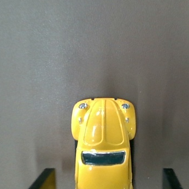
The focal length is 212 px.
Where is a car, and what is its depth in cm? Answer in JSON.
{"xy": [104, 164], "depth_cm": 14.2}
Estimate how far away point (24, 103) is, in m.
0.17
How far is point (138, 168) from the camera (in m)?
0.18
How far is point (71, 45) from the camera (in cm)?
16.4
